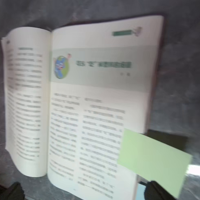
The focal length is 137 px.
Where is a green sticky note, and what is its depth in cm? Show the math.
Location: (153, 159)
Endpoints: (145, 179), (160, 141)
Span in the image = √((160 − 145)² + (179 − 141)²) = 41 px
Physical span ≈ 5.4 cm
Distance from the camera = focal length × physical span / span in the image = 137 × 5.4 / 41 = 18.0 cm
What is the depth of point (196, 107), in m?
0.15
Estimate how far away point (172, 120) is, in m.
0.16
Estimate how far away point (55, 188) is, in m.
0.29
